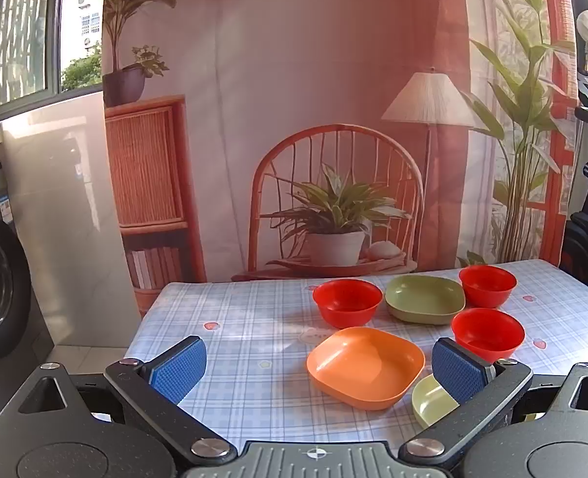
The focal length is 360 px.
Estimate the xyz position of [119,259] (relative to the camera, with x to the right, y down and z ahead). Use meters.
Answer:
(-0.654, 0.072, 1.252)

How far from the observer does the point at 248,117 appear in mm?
767

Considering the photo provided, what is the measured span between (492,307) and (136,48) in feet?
3.03

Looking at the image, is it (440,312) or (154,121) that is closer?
(440,312)

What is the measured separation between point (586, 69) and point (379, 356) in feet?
4.92

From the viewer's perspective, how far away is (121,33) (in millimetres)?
675

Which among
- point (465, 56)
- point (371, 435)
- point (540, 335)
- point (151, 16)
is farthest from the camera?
point (465, 56)

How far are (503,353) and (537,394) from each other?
43.0 centimetres

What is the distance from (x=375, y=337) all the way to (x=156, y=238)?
572mm

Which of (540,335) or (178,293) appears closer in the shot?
(540,335)

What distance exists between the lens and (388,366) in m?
0.50

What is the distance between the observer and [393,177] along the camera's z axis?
0.83m

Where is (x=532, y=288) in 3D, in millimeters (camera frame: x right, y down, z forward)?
(513, 104, 662)

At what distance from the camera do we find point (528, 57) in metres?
0.72

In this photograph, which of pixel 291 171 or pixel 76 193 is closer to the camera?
pixel 291 171

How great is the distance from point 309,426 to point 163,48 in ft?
2.56

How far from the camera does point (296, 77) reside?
740 mm

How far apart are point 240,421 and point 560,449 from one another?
0.43m

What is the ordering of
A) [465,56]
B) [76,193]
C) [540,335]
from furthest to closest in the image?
[76,193] → [465,56] → [540,335]

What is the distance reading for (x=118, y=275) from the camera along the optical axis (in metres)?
1.27

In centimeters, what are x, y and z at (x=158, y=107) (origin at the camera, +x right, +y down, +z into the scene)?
(-30.4, -29.4, 73.8)

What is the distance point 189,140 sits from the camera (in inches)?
30.38

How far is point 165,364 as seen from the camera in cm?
10.8
